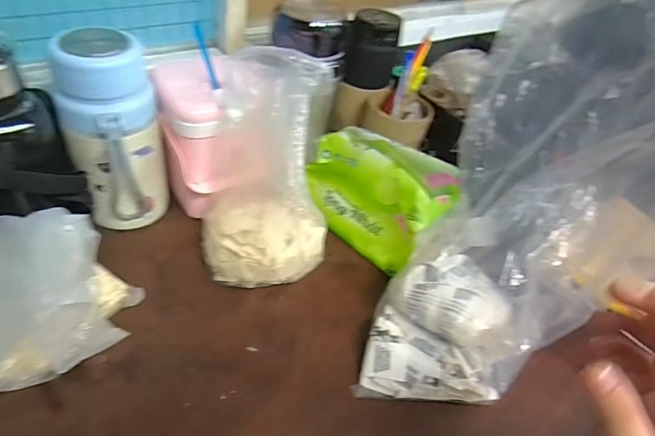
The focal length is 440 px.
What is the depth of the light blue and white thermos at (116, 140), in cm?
46.1
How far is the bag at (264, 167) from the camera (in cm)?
44.4
